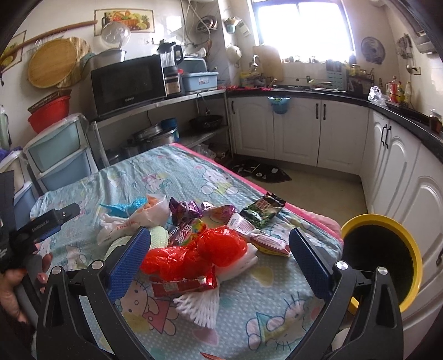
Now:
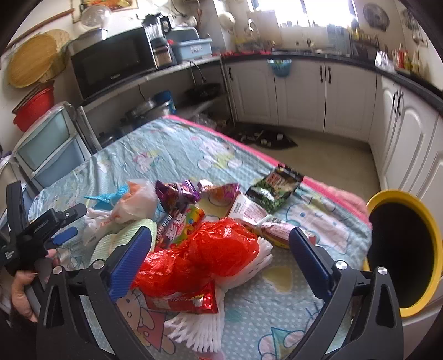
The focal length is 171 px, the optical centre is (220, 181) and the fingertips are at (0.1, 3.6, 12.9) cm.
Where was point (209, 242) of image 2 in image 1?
[213, 239]
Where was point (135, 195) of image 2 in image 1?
[154, 206]
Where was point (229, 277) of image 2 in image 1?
[226, 268]
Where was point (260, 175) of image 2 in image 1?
[252, 201]
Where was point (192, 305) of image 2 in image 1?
[198, 283]
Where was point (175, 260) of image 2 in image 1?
[187, 252]
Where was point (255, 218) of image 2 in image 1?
[245, 230]
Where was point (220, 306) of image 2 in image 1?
[216, 292]
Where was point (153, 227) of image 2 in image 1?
[165, 232]
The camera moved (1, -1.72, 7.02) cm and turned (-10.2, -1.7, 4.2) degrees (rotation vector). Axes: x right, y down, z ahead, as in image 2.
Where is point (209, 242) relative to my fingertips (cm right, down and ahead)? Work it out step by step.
Same point in image 1: (213, 239)
Lens distortion: small
With the camera's turn undone = (213, 239) rotated by (10.2, 1.7, -4.2) degrees = (221, 207)
Disparity in y = 207 - 242 = -35 px
Pixels from centre = 207 - 181 = 26 px
Depth = (focal length * move down - pixels from centre * move ahead) / disparity = (171 * (-1.72) - 26 * 7.02) / (-35) = (-294.12 - 182.52) / (-35) = -476.64 / (-35) = 13.6 cm
Right of the camera: about -0.9 cm
Down from the camera: about 5.1 cm
Offset = (right, down, depth) - fingertips = (-0.9, 5.1, 13.6) - (0.1, 3.6, 12.9) = (-1.0, 1.5, 0.7) cm
Between the fingers? maybe
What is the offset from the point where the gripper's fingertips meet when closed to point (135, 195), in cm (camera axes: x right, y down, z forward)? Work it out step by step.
Same point in image 1: (154, 206)
Lens distortion: too large to triangulate
Depth: about 19.4 cm
Right of the camera: about -10.6 cm
Down from the camera: about 1.8 cm
Offset = (right, down, depth) - fingertips = (-10.6, 1.8, 19.4) - (0.1, 3.6, 12.9) = (-10.7, -1.8, 6.5) cm
Between the fingers? no
